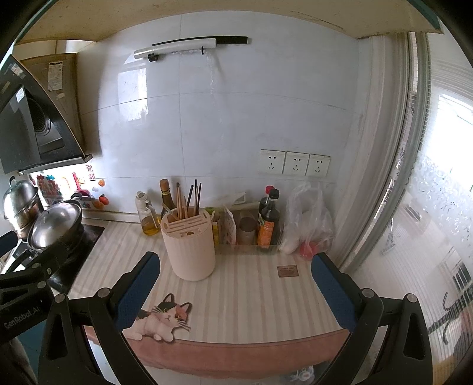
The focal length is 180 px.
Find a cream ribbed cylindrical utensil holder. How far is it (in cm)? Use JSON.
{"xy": [189, 244], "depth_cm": 45.2}
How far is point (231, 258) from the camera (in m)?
0.638
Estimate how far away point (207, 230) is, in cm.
48.0
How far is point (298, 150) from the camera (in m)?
0.563
